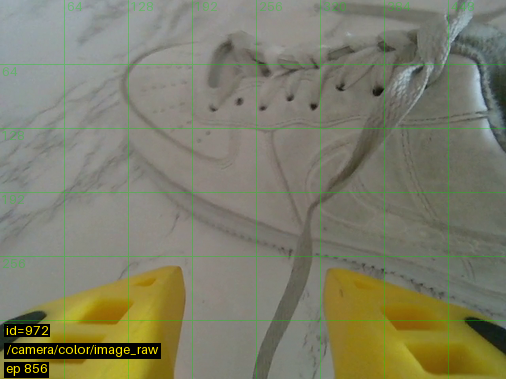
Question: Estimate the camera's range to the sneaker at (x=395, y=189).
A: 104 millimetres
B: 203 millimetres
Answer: A

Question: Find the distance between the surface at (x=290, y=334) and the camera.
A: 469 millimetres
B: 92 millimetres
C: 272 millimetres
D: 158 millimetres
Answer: D

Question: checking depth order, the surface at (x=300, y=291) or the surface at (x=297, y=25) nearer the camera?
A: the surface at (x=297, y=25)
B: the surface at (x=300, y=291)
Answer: B

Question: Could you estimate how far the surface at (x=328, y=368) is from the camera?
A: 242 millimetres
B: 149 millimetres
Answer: B

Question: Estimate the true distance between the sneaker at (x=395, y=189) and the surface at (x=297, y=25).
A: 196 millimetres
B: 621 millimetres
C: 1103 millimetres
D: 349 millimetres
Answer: A

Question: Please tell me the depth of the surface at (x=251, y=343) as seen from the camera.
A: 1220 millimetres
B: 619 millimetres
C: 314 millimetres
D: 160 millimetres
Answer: D

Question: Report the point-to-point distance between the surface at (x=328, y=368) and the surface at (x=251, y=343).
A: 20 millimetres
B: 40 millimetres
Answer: B

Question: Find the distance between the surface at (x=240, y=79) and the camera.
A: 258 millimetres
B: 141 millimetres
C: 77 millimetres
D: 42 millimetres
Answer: B

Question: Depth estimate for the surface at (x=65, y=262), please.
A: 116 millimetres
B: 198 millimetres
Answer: B

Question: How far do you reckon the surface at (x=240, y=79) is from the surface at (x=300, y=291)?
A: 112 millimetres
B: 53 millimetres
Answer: A

